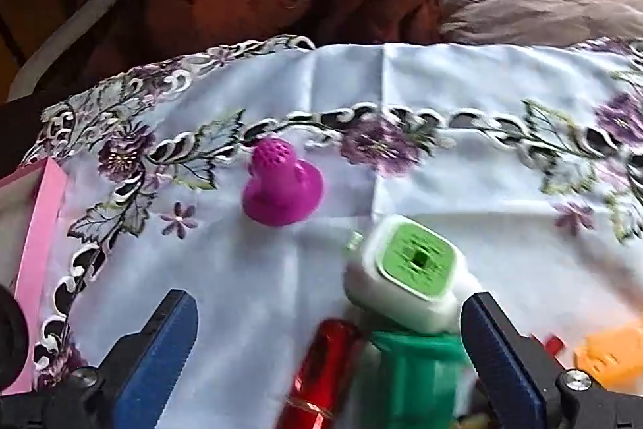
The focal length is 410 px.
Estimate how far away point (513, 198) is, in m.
0.245
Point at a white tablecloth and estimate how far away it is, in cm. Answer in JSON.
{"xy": [231, 361], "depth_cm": 20.6}
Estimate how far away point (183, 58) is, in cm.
40.7
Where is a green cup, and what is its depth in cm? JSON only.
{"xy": [413, 390], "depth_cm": 15.0}
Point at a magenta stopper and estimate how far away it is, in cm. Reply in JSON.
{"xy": [281, 186], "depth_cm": 25.3}
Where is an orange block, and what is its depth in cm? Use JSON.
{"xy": [630, 347], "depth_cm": 14.9}
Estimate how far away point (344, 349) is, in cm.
18.5
